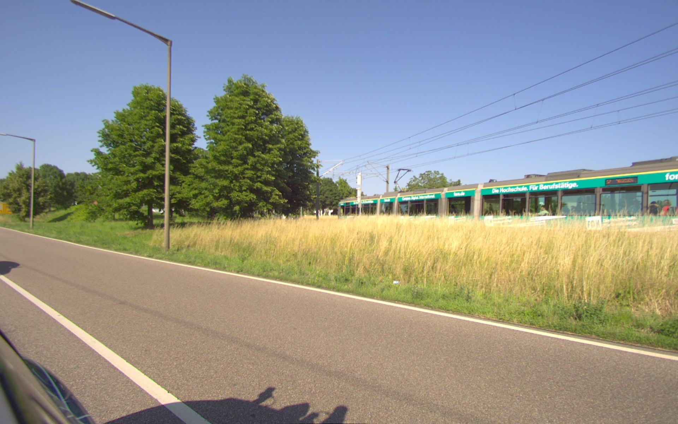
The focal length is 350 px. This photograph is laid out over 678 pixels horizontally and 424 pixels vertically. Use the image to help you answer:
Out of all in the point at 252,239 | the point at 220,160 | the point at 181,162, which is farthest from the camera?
the point at 181,162

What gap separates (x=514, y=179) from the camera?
66.3 ft

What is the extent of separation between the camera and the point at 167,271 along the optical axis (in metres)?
9.82

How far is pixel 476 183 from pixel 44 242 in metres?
27.4

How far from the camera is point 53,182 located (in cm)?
7303

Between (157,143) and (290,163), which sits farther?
(290,163)

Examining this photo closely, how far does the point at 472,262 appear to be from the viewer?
26.5 feet

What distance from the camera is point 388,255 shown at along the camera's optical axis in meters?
9.44

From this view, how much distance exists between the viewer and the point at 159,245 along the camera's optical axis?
16979 mm

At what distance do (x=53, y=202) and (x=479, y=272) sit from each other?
3550 inches

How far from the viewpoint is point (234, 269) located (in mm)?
9655

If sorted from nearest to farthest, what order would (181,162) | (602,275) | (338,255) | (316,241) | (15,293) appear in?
(602,275), (15,293), (338,255), (316,241), (181,162)

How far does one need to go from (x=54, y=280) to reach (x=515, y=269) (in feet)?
34.6

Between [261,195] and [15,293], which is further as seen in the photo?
[261,195]

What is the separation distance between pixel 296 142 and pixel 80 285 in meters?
24.4

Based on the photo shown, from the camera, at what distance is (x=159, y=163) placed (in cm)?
2612

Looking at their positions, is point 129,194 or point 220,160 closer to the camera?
point 220,160

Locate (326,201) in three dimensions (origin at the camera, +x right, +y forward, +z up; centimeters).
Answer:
(-166, 7805, 205)

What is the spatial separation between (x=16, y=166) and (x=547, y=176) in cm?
7673

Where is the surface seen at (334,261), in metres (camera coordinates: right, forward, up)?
(0.02, 9.76, -1.37)

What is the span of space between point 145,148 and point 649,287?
27465 millimetres

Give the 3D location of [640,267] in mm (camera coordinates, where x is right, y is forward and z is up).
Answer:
(4925, 5664, -890)

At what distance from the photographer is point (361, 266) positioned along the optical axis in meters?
9.12
